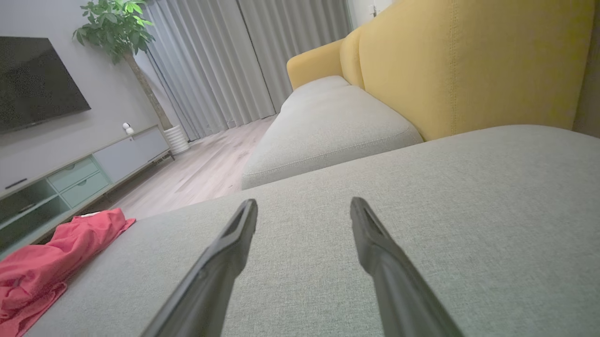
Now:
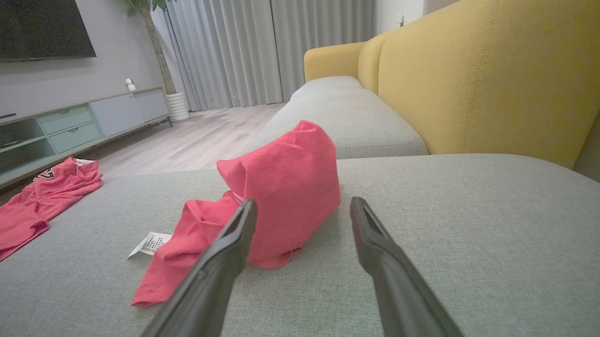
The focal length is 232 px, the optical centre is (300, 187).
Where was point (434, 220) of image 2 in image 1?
[428, 215]
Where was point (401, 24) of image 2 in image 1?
[374, 14]
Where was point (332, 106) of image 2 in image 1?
[320, 111]
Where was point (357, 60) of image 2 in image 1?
[339, 58]
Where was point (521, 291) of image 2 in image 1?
[524, 278]
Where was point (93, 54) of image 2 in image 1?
[87, 107]
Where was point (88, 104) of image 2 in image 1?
[91, 155]
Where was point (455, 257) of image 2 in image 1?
[453, 252]
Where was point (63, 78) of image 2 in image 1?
[65, 136]
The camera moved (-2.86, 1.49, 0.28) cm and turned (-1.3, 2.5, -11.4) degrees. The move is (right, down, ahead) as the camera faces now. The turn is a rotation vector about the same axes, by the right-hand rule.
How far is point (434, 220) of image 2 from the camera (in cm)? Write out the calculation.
In image 1: (428, 215)
Lens distortion: small
With the camera's turn undone = (428, 215) rotated by (1.3, -2.5, 11.4) degrees = (407, 232)
Parallax in x = 407 − 434 = -27 px
Pixels from centre = 407 − 300 = 107 px
Depth = (focal length × move right − pixels from centre × move ahead) / parallax = (232 × (-2.86) − 107 × 0.28) / (-27) = (-663.52 − 29.96) / (-27) = -693.48 / (-27) = 25.7 cm
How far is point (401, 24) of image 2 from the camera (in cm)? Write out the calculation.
In image 1: (374, 14)
Lens distortion: small
With the camera's turn undone = (374, 14) rotated by (1.3, -2.5, 11.4) degrees = (397, 26)
Parallax in x = 397 − 401 = -4 px, too small to triangulate
Depth by eye ≈ 194.1 cm
